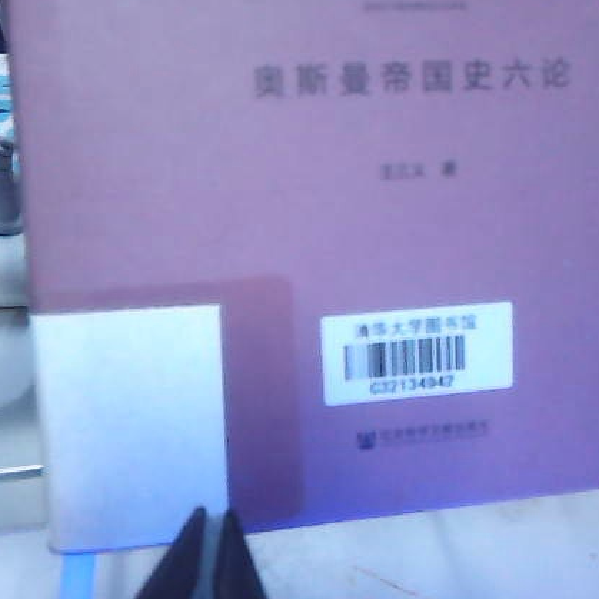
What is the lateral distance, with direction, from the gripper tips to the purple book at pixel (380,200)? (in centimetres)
Right by 3 cm
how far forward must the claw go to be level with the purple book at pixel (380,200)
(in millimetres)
Approximately 36 mm
